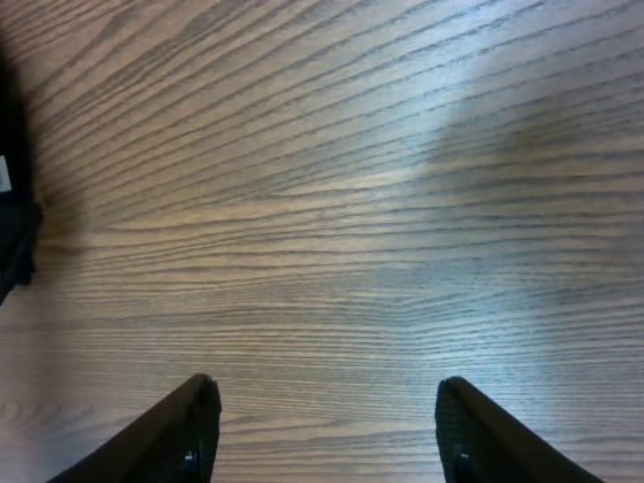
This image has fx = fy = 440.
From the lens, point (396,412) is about 28.0 cm away.
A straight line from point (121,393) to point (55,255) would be 13.3 cm long.
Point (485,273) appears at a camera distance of 22.6 cm.
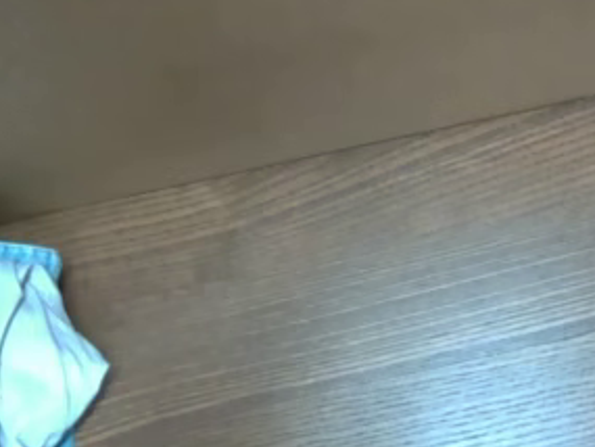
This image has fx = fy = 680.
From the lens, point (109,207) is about 51.2 cm away.
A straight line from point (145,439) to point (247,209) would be 17.4 cm long.
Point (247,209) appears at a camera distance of 50.4 cm.
